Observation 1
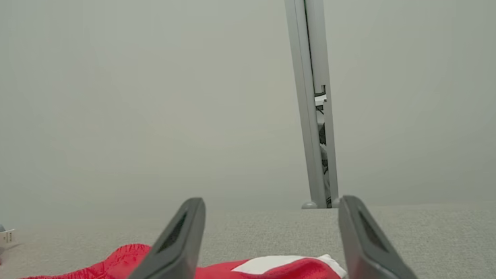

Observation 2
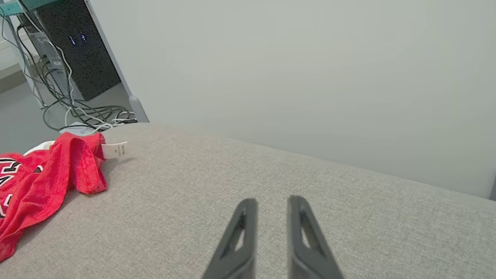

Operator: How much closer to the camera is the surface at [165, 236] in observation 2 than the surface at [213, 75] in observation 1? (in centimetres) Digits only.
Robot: 43.1
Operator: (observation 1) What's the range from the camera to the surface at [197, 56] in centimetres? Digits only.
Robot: 72.9
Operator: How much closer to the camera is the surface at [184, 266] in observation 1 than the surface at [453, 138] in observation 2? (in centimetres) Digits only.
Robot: 43.7
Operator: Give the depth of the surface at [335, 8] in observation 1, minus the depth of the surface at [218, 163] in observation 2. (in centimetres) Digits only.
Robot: 24.1
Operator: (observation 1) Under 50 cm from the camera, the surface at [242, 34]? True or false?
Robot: False
